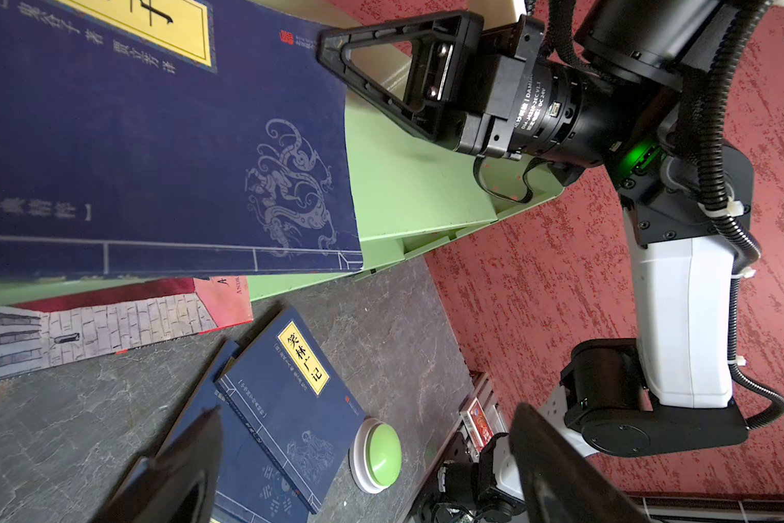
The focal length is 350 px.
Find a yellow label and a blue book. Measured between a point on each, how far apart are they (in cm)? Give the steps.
Yellow label: at (290, 339), depth ≈ 45.0 cm
Blue book: at (284, 389), depth ≈ 41.9 cm
Offset in the image plane ≈ 4.7 cm
Depth offset = 45.0 - 41.9 = 3.1 cm
Distance = sqrt(offset in the image plane^2 + depth offset^2) = sqrt(4.7^2 + 3.1^2) = 5.6 cm
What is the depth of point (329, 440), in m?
0.44
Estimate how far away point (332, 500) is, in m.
0.44
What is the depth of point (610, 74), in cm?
21.3
